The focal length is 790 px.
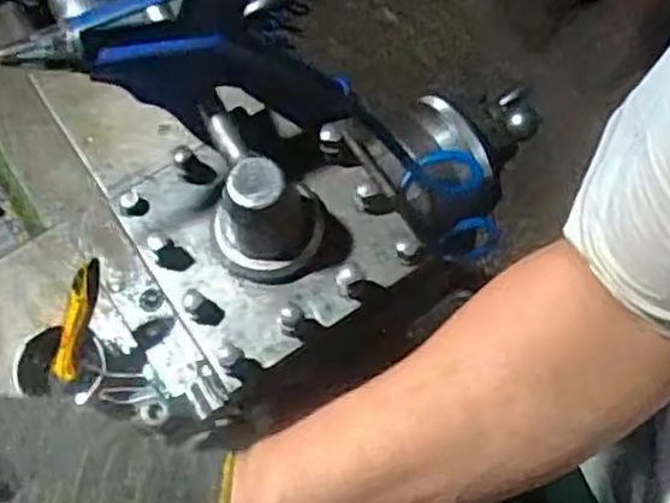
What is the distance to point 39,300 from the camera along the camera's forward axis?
60.8 centimetres

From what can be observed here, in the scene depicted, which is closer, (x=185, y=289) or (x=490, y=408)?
(x=490, y=408)

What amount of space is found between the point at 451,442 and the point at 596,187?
140mm

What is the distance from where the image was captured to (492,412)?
35.9cm

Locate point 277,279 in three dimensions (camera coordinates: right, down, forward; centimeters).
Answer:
(-3.1, 1.5, 43.0)

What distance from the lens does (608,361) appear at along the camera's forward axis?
36.7cm

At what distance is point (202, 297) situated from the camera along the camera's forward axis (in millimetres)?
439

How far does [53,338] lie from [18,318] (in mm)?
94

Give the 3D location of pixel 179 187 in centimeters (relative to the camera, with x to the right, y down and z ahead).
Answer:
(-9.1, -3.8, 46.8)

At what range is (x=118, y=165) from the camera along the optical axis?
1.939 feet

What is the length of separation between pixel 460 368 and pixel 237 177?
0.142 meters

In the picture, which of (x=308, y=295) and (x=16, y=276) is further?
(x=16, y=276)

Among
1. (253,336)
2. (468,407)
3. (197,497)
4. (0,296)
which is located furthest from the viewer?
(0,296)

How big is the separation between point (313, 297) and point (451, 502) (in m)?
0.131

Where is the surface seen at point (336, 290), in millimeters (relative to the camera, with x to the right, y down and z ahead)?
(1, 21, 429)

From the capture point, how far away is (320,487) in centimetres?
33.2

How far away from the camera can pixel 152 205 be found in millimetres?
469

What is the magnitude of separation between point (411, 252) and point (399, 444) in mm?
120

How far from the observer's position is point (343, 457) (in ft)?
1.115

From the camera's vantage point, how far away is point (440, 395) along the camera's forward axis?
0.358m

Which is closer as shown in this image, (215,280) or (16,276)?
(215,280)

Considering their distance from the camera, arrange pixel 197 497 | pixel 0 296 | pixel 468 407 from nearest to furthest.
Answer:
pixel 197 497 → pixel 468 407 → pixel 0 296
